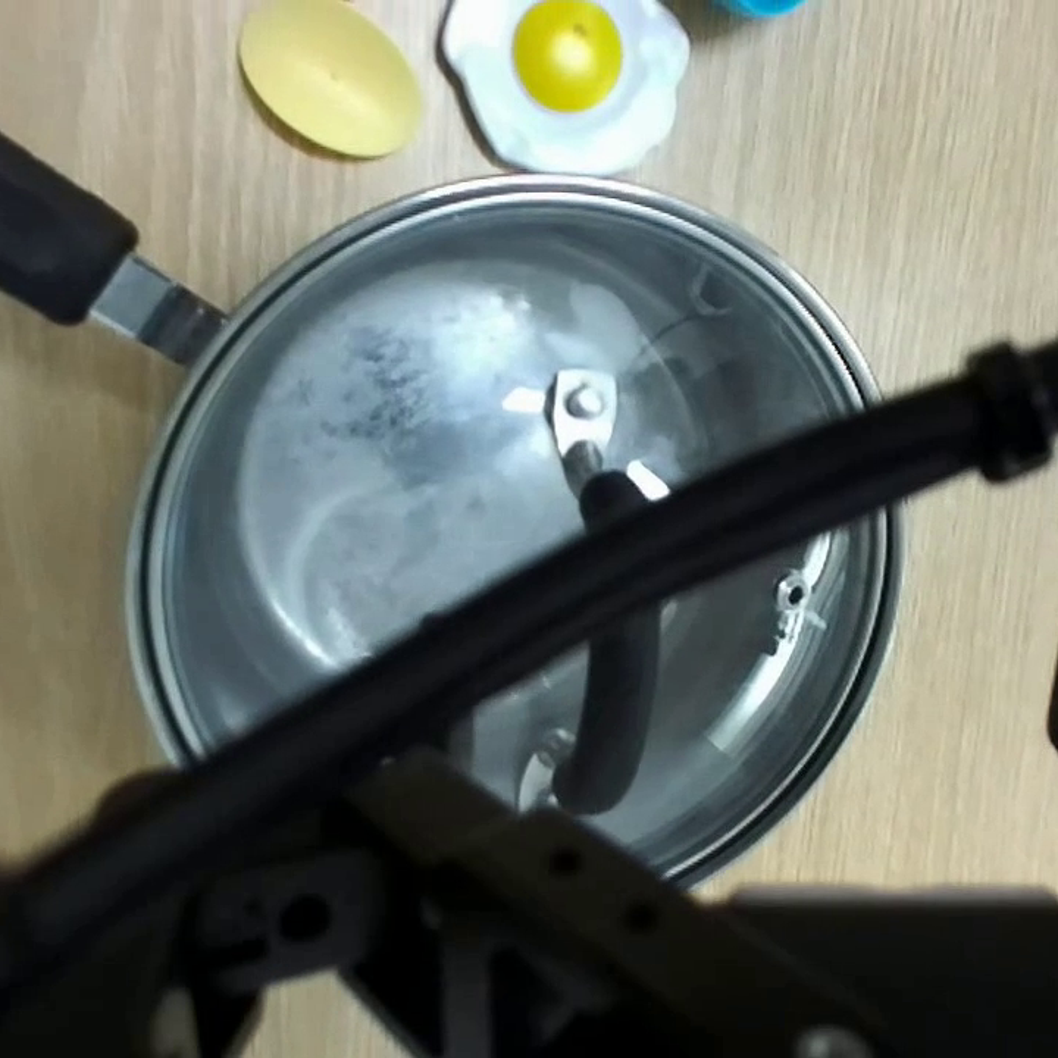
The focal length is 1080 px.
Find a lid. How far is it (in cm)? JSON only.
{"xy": [363, 475], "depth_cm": 31.8}
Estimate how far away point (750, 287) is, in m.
0.243
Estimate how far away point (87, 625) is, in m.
0.309
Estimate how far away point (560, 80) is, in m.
0.300
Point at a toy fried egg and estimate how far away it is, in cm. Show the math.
Pixel: (566, 63)
Endpoints: (462, 87), (676, 87)
Apparent size = 676 − 462 = 214 px
True size ≈ 6.3 cm
Depth = focal length × true size ÷ apparent size = 1080 × 6.3 ÷ 214 = 31.8 cm
